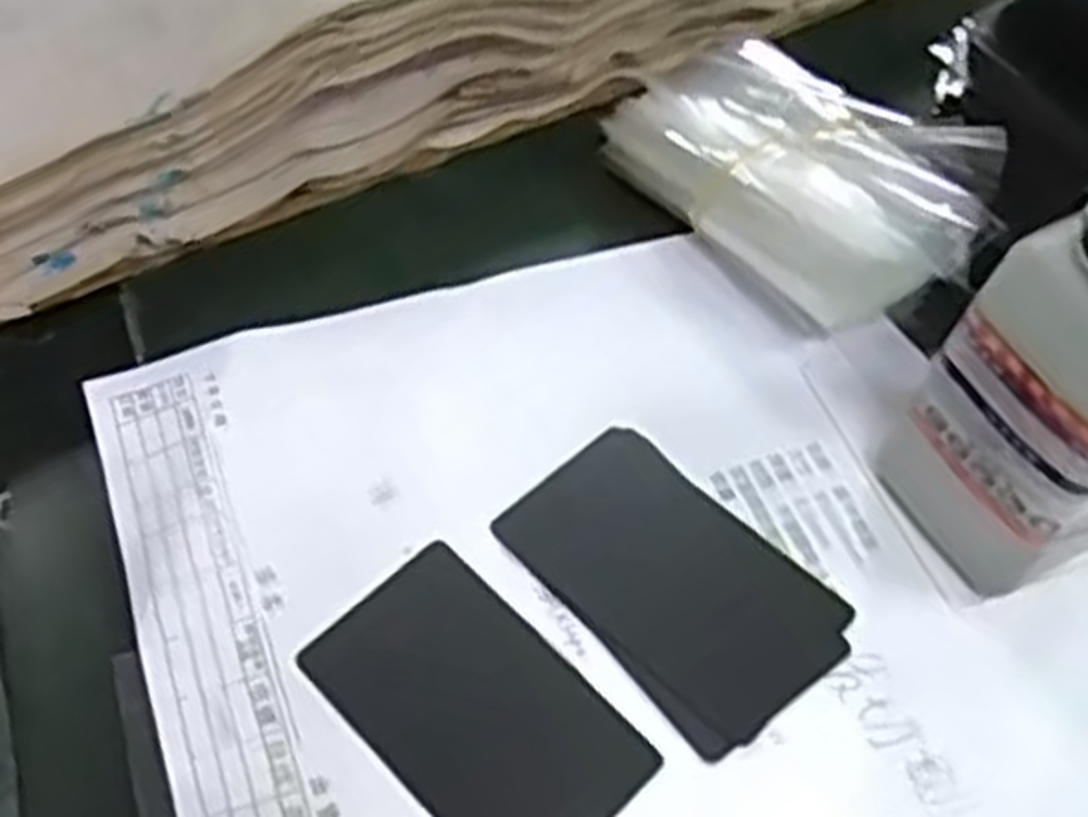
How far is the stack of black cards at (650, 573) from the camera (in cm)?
35.9
